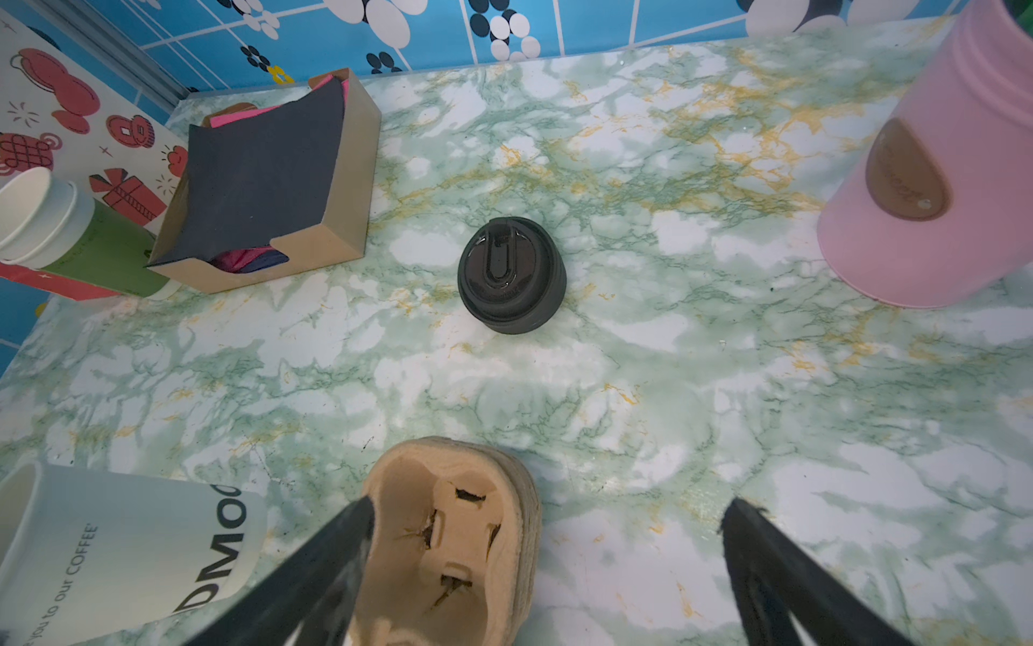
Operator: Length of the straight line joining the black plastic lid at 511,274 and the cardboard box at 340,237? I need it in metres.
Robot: approx. 0.184 metres
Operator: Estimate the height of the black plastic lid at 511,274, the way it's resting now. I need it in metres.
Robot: approx. 0.047 metres
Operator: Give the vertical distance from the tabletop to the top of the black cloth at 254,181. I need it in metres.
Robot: approx. 0.052 metres
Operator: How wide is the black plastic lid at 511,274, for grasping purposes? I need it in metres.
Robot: approx. 0.089 metres
